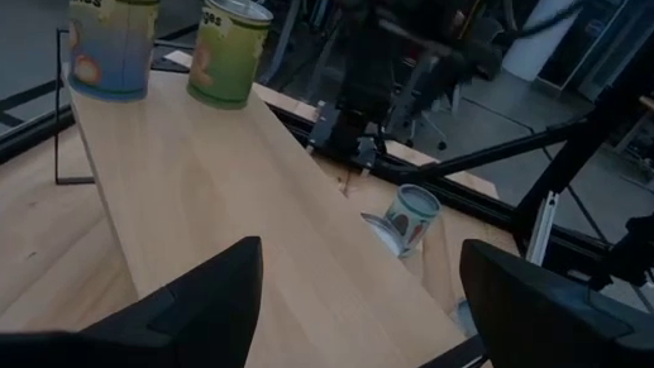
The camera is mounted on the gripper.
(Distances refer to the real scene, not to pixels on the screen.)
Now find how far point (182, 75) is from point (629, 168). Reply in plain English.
It's about 5691 mm.
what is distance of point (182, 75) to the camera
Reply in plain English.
Around 459 mm.
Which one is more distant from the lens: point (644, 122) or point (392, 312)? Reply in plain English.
Point (644, 122) is the more distant one.
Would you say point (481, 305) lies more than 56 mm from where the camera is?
yes
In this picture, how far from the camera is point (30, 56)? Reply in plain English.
2306 mm, roughly.
